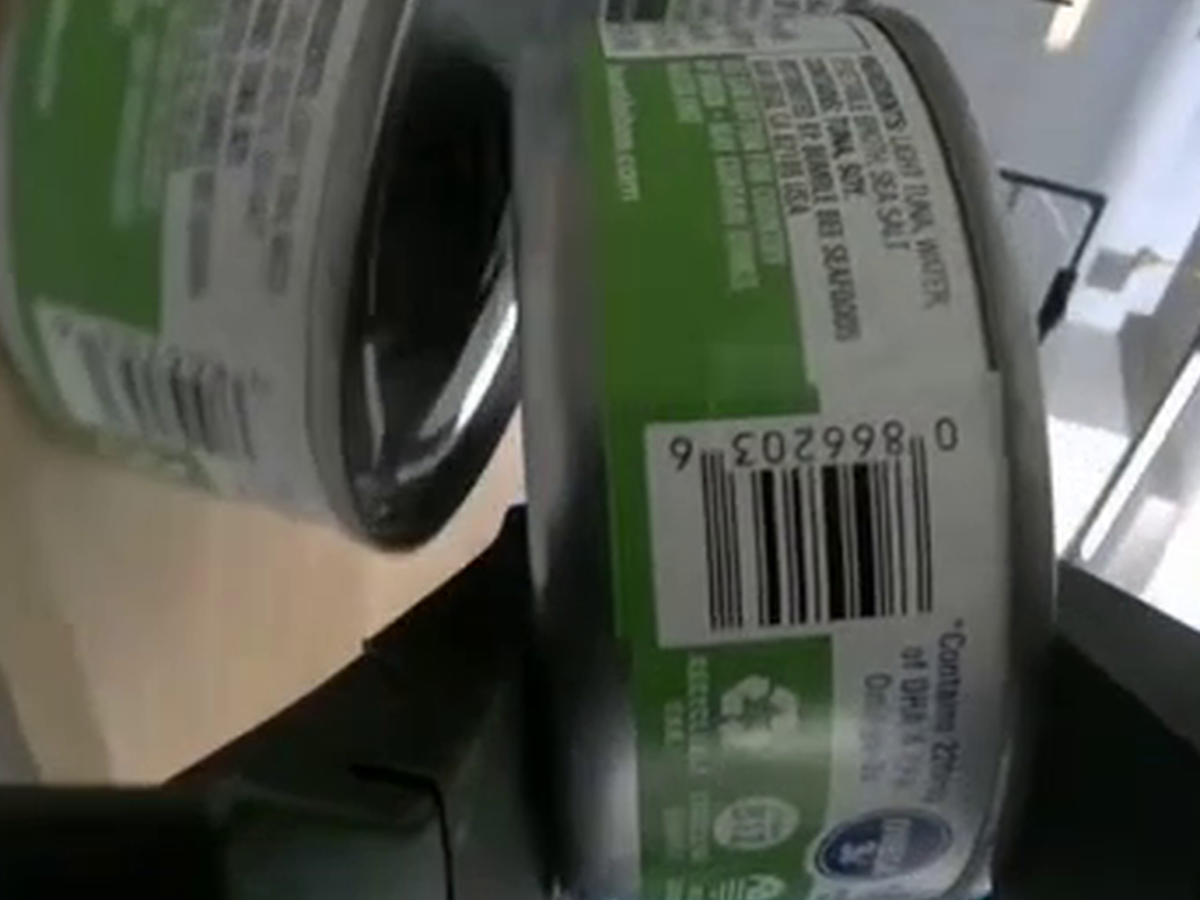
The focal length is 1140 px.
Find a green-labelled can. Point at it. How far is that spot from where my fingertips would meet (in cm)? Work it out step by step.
Where the fingertips would meet: at (749, 567), depth ≈ 11.0 cm
Green-labelled can: at (785, 414), depth ≈ 7.1 cm
Ahead = object depth - fingertip depth = 7.1 - 11.0 = -3.9 cm
Right of the fingertips ≈ -0.1 cm
Down from the fingertips ≈ -1.6 cm
Straight-line distance = sqrt(ahead^2 + right^2 + down^2) = sqrt((-3.9)^2 + (-0.1)^2 + (-1.6)^2) = 4.2 cm
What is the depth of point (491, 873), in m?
0.069
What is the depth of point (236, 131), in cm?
8.2
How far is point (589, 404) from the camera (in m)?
0.071
